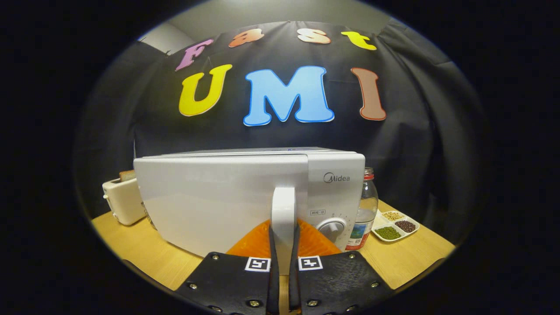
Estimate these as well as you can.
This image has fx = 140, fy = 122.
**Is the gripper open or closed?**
It is partly open, with a white handle between its fingers.

**What's the range from the camera to the surface at column 368, row 258 in inches? Number only.**
7.6

**How far is it from the microwave @ column 227, row 201 over to the closed door @ column 210, row 205 in inches? Number only.**
1.0

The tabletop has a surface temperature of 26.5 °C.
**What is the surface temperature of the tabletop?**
26.5 °C

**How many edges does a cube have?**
12 edges

**I want the depth gap: how far behind the surface at column 220, row 259 is the closed door @ column 210, row 205 in inches? Number only.**
3.2

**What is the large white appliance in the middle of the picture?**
a microwave

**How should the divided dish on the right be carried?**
keep it level to avoid spills

**Need the closer of the microwave @ column 227, row 201 and the surface at column 396, row 108 to the camera.**
microwave @ column 227, row 201

